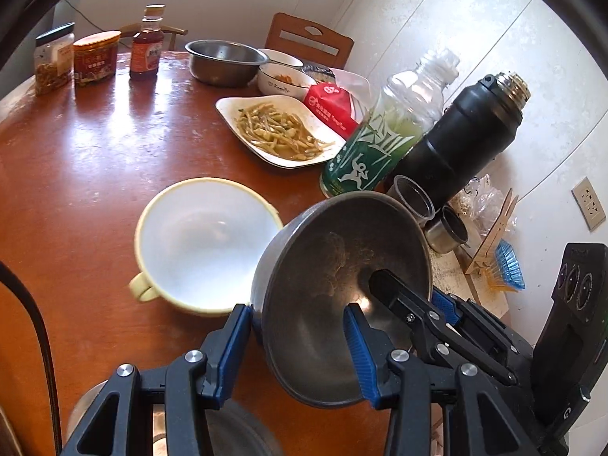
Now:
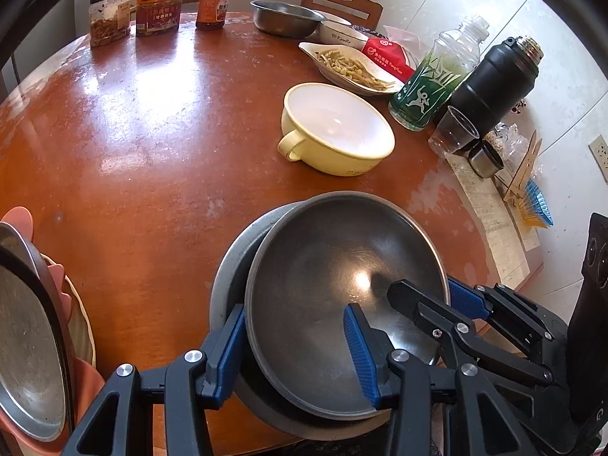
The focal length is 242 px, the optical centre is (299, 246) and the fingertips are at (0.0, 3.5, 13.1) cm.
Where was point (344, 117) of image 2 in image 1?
[230, 219]
